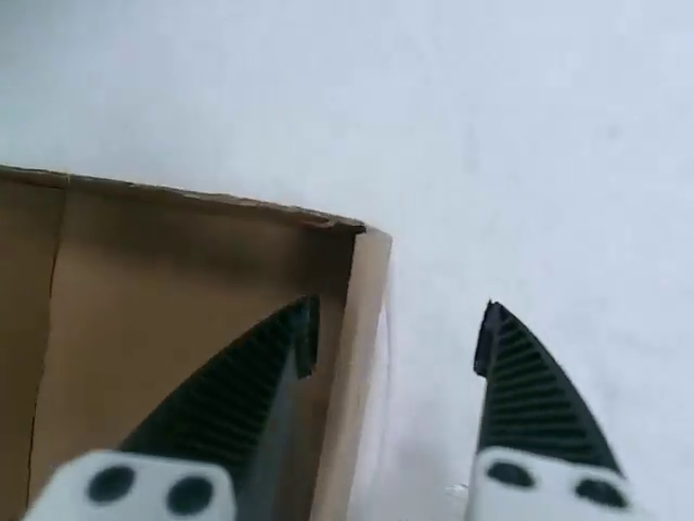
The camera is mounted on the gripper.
Which is more close to camera, the spot at pixel (18, 294) or the spot at pixel (593, 97)?
the spot at pixel (593, 97)
Which is more close to camera, the spot at pixel (138, 203) or the spot at pixel (452, 391)?
the spot at pixel (452, 391)
At what distance from the camera does the spot at pixel (390, 287) appear?
~19.8 centimetres
I'd like the distance from the camera to the spot at pixel (268, 283).
~20.8 centimetres
what depth is the spot at pixel (244, 216) at
~21.1 centimetres
